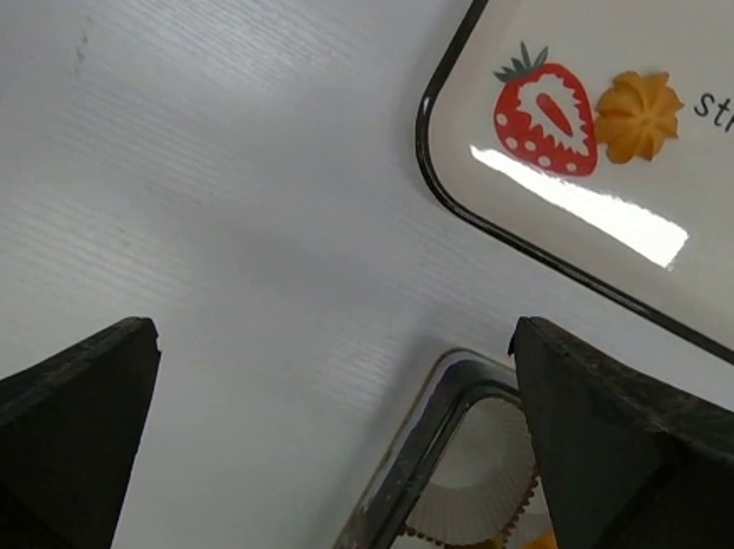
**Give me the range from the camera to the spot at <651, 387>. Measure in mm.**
About 100 mm.

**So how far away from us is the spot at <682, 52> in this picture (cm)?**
About 30.6 cm.

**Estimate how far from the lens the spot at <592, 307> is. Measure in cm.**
About 33.9 cm.

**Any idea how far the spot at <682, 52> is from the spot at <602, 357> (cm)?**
About 24.9 cm.

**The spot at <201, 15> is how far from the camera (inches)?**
About 11.1 in.

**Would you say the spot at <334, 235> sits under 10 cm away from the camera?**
No.

